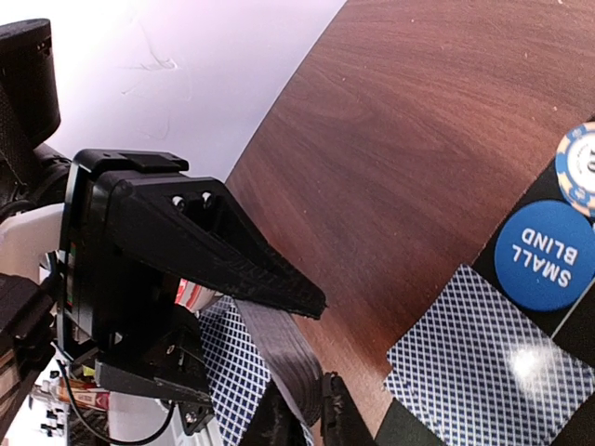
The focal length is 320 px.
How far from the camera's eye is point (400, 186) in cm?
18.8

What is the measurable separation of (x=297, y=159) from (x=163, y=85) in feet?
0.776

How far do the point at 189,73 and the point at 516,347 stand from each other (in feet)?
1.441

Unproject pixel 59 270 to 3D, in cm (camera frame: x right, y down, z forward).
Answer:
(-9.7, 2.0, 9.9)

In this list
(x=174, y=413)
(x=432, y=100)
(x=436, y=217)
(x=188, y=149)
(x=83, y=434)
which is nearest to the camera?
(x=436, y=217)

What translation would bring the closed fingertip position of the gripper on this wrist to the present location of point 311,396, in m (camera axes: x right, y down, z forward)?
(0.001, -0.004, -0.010)

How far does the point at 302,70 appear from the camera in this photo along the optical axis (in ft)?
1.135

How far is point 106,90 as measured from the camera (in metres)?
0.343

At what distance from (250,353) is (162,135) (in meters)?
0.390

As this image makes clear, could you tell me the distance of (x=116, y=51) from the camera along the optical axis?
1.050 ft

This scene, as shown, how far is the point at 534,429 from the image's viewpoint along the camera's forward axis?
0.272 feet

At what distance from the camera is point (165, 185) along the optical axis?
105 mm

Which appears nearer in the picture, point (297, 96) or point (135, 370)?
point (135, 370)

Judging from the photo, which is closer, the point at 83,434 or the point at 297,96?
the point at 297,96

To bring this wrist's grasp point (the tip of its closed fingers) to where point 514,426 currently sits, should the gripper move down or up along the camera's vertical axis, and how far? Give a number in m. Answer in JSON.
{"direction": "down", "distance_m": 0.030}

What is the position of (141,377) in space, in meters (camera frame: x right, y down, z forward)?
(-0.066, 0.064, 0.107)

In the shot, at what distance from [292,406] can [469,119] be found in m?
0.173

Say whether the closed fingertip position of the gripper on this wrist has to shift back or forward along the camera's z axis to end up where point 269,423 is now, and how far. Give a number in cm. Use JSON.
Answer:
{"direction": "back", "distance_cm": 2.7}

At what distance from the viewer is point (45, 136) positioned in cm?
11.7

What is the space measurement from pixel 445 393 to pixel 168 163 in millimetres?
162

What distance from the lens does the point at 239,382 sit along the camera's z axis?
104mm

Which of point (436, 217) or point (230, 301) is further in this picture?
point (436, 217)

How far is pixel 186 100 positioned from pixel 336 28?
0.220 meters

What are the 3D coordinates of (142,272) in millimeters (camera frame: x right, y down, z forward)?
(-69, 23, 124)

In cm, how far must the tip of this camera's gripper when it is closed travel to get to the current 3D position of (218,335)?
5.0

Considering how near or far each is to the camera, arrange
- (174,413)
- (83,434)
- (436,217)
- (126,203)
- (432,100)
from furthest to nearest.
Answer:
1. (83,434)
2. (174,413)
3. (432,100)
4. (436,217)
5. (126,203)

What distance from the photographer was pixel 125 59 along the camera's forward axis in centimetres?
33.1
